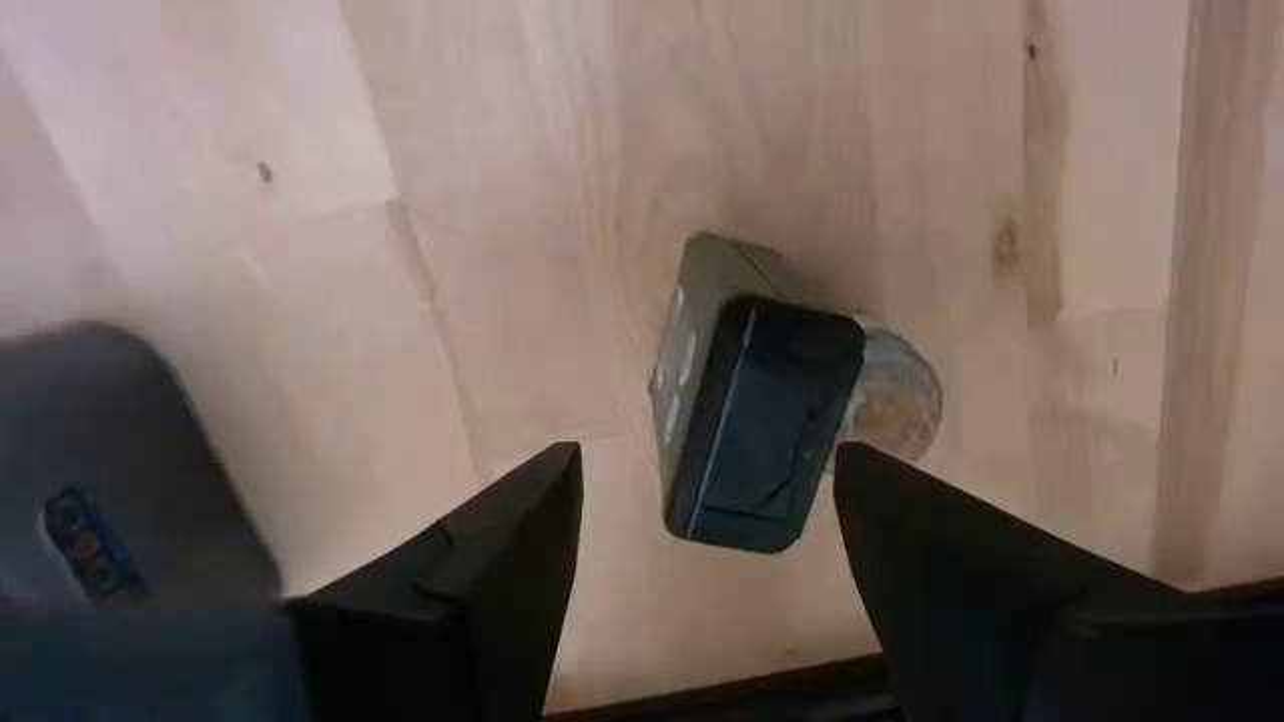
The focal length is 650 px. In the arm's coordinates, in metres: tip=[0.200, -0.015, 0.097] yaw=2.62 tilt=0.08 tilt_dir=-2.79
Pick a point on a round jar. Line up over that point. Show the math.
Round jar: at (897, 394)
Where the gripper would land: (691, 429)
Gap right in the image ≈ 0.054 m
Gap up in the image ≈ -0.001 m
Image right, in the arm's axes = (cos(yaw), sin(yaw)) = (cos(2.62), sin(2.62)) = (-0.867, 0.498)
Image up, in the arm's axes = (-sin(yaw), cos(yaw)) = (-0.498, -0.867)
Move = gap right × image right + gap up × image up = 0.054 × (-0.867, 0.498) + (-0.001) × (-0.498, -0.867) = (-0.046, 0.028) m
Goal = tip + move = (0.200, -0.015) + (-0.046, 0.028) = (0.154, 0.013) m
Length of the move = √((-0.046)² + 0.028²) = 0.054 m
Already lined up (within 0.02 m)? 0.054 ≥ 0.02, so no
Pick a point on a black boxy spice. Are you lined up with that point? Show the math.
Black boxy spice: at (753, 418)
Where the gripper would land: (691, 429)
Gap right in the image ≈ 0.012 m
Gap up in the image ≈ 0.003 m
Image right, in the arm's axes = (cos(yaw), sin(yaw)) = (cos(2.62), sin(2.62)) = (-0.867, 0.498)
Image up, in the arm's axes = (-sin(yaw), cos(yaw)) = (-0.498, -0.867)
Move = gap right × image right + gap up × image up = 0.012 × (-0.867, 0.498) + 0.003 × (-0.498, -0.867) = (-0.012, 0.003) m
Goal = tip + move = (0.200, -0.015) + (-0.012, 0.003) = (0.188, -0.012) m
Length of the move = √((-0.012)² + 0.003²) = 0.012 m
Lined up (within 0.02 m)? 0.012 < 0.02, so yes
